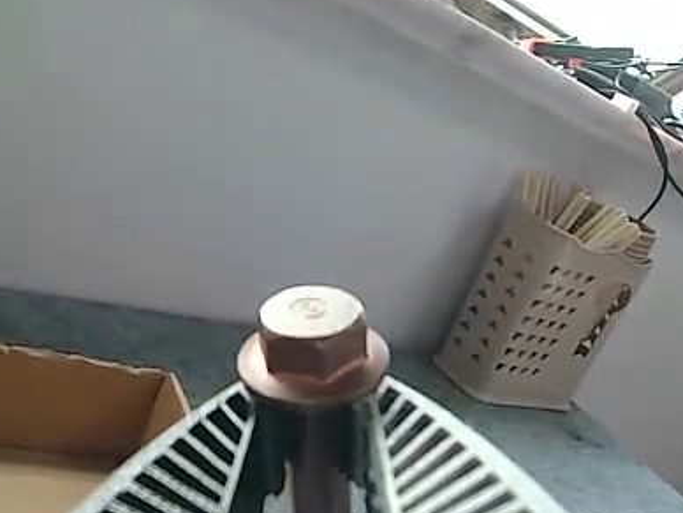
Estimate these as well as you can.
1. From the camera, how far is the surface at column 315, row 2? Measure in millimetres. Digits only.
485
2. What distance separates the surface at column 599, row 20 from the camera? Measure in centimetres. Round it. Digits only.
95
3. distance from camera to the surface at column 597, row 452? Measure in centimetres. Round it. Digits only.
67
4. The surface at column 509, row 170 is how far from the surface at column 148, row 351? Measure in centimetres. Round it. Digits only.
32
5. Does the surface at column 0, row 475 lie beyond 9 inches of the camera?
Yes
